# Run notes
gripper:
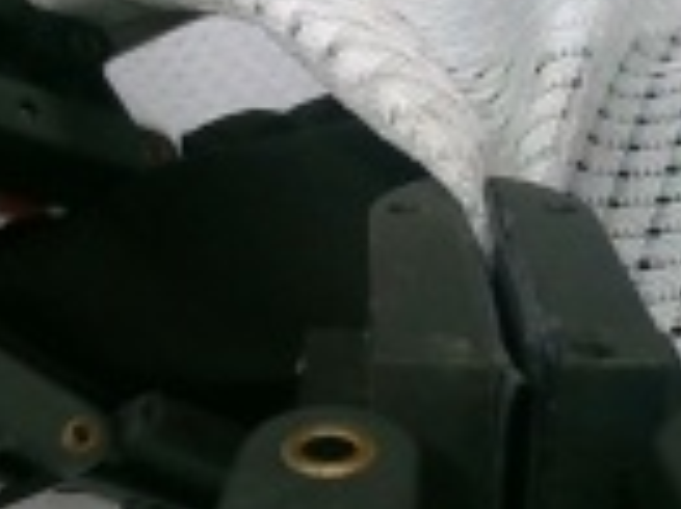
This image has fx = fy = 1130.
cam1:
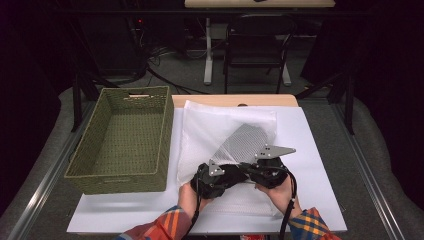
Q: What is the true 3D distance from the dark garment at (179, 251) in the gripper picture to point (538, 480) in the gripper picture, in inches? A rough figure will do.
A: 4 inches
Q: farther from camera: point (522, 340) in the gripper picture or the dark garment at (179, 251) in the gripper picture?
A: the dark garment at (179, 251) in the gripper picture
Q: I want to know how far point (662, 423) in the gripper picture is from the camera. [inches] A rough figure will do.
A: 3 inches
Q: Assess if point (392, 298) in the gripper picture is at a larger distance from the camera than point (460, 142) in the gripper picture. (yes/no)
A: no
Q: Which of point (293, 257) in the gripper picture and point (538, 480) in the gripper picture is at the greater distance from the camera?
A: point (293, 257) in the gripper picture
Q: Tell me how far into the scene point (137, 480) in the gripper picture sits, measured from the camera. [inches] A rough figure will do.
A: 7 inches
